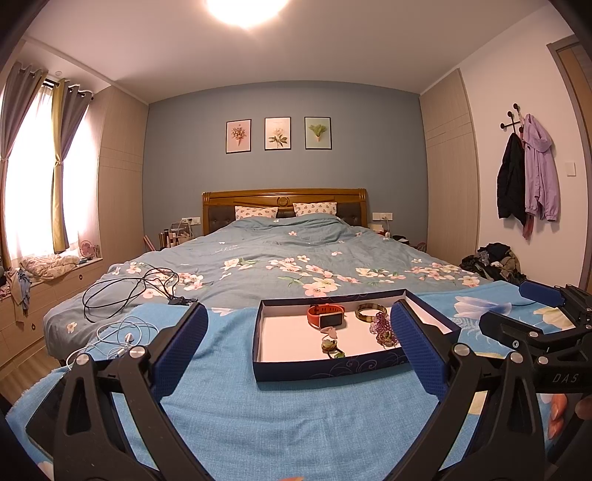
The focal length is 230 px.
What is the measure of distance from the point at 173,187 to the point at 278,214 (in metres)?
1.353

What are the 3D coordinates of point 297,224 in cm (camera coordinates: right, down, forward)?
(-1.2, -12.6, 208.7)

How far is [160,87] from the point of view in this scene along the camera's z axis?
6.185 feet

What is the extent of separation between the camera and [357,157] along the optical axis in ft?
7.884

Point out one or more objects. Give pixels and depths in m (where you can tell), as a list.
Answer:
- nightstand (175, 235): 2.310 m
- box (329, 366): 0.236 m
- purple bead strand (381, 326)

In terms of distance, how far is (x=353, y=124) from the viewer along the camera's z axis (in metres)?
2.344

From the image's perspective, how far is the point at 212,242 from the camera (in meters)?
1.546

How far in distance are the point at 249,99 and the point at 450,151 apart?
2.343m

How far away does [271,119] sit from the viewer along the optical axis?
2320 mm

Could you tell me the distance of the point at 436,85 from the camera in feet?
6.043

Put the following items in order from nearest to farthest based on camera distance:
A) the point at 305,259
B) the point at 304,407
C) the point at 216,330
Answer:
1. the point at 304,407
2. the point at 216,330
3. the point at 305,259

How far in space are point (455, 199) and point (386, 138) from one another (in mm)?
1061

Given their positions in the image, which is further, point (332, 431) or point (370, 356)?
point (370, 356)

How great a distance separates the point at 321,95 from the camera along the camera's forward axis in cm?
228.8

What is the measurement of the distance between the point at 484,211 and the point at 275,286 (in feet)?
6.468

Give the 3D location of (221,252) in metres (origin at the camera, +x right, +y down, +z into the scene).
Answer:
(-0.412, 0.072, 1.171)

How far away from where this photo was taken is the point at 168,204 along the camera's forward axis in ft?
7.988

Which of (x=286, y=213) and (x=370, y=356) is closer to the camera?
(x=370, y=356)
